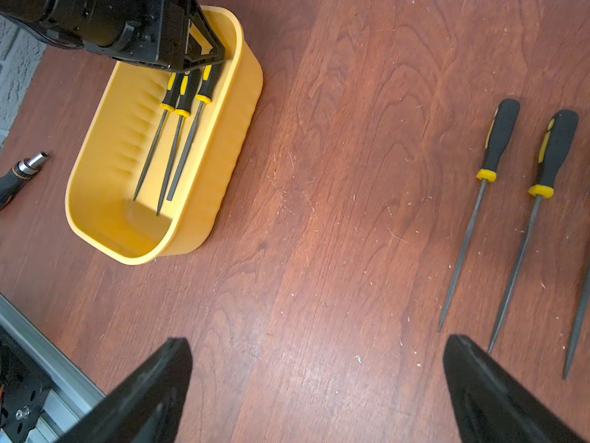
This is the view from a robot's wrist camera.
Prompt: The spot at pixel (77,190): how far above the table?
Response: 6 centimeters

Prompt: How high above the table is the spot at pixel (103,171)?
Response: 4 centimeters

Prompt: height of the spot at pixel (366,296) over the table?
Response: 0 centimeters

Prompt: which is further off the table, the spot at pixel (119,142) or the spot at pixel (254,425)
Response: The spot at pixel (119,142)

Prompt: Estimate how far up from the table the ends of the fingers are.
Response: 16 centimeters

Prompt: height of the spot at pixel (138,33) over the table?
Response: 11 centimeters

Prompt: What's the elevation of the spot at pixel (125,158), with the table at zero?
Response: 2 centimeters

